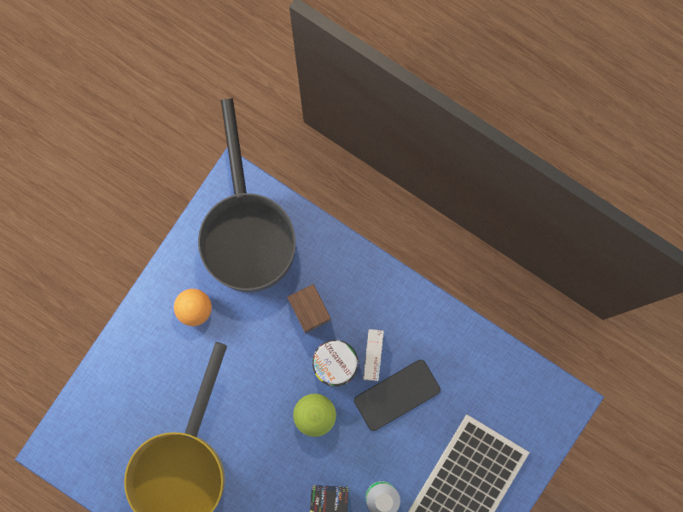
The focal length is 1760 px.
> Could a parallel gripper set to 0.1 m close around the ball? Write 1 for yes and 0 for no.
1
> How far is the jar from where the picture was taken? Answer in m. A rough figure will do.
Approx. 3.0 m
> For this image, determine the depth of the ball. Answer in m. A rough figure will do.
Approx. 3.1 m
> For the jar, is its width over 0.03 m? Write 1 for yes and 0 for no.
1
